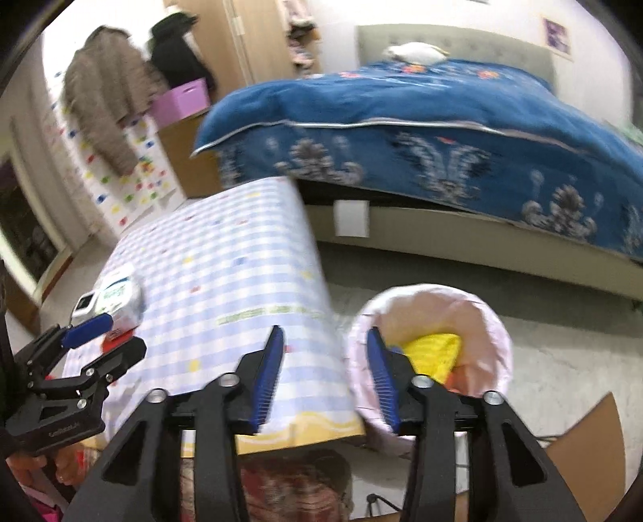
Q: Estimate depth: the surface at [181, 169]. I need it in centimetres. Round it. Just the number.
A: 139
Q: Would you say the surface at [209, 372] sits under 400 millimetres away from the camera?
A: Yes.
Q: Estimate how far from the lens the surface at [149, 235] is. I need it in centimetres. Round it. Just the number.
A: 44
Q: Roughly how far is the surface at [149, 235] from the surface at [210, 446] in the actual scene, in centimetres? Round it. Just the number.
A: 54
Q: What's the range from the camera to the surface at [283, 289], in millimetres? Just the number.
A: 275
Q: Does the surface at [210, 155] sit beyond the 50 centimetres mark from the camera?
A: Yes.
